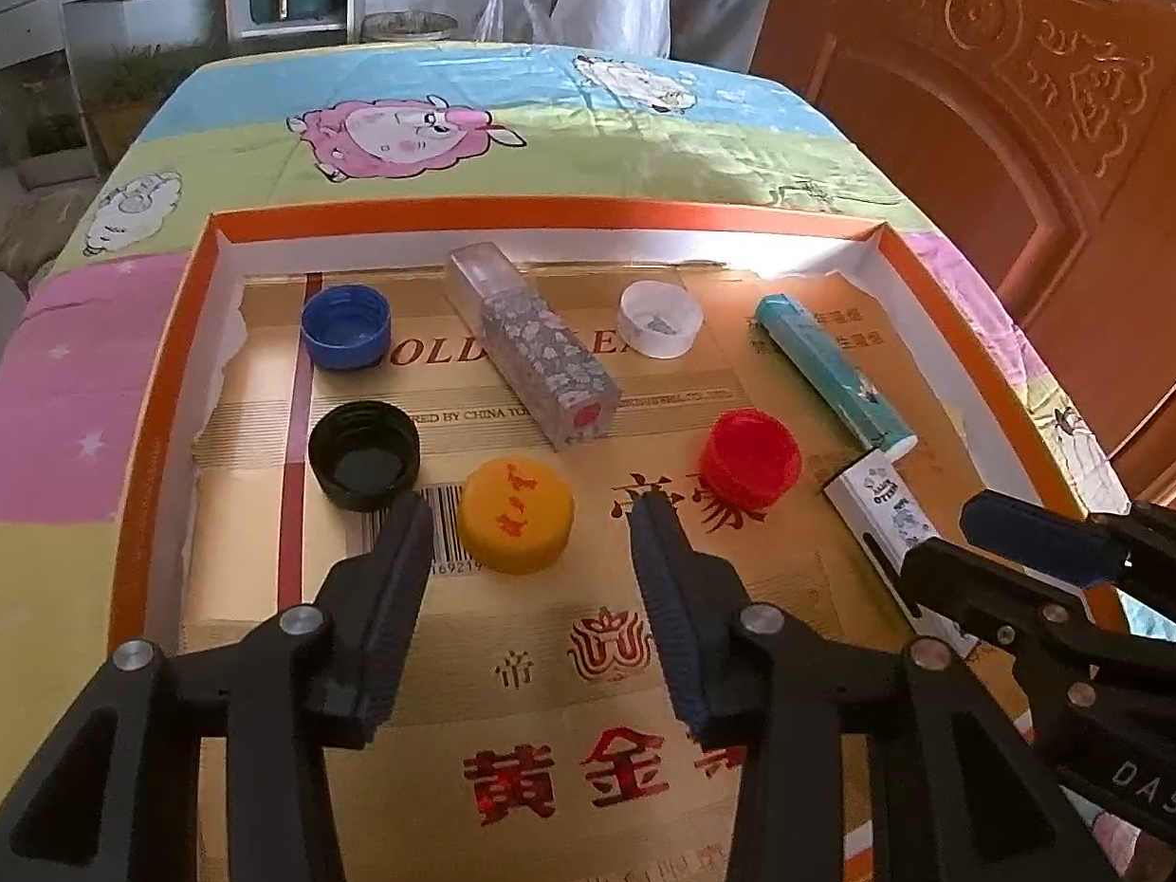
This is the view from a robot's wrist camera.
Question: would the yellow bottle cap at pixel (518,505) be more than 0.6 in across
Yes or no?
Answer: Yes.

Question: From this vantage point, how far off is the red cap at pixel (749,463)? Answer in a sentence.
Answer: Along the camera's viewing axis, the red cap at pixel (749,463) is 6.3 in out.

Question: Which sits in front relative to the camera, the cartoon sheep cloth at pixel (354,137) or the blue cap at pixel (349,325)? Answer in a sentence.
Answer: In the depth comparison of the cartoon sheep cloth at pixel (354,137) and the blue cap at pixel (349,325), the closer one is the blue cap.

